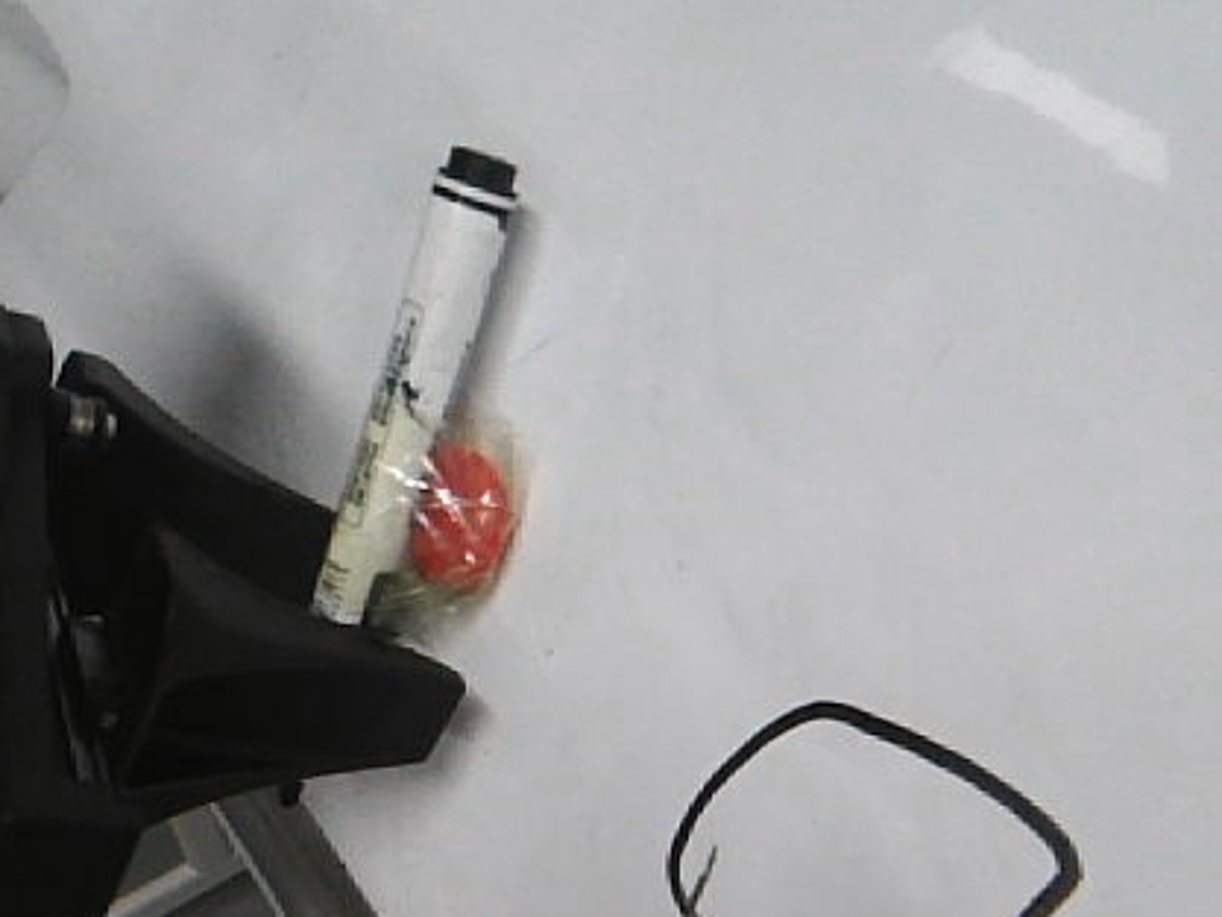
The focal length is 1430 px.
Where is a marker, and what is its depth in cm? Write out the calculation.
Pixel: (476, 188)
Edges: (380, 379), (453, 400)
Size in pixels = √((453 − 380)² + (400 − 379)²) = 76 px
Actual size ≈ 1.4 cm
Depth = focal length × actual size ÷ size in pixels = 1430 × 1.4 ÷ 76 = 26.3 cm
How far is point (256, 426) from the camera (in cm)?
34.5
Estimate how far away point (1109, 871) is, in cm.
20.0
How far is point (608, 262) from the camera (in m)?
0.262
